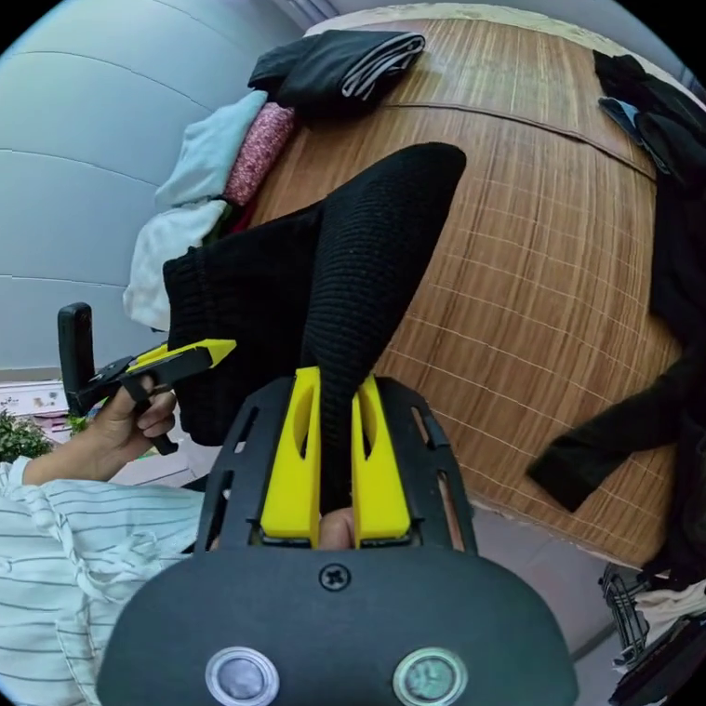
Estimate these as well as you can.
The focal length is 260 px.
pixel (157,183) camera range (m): 1.220
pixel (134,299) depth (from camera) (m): 0.766
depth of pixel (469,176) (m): 0.504
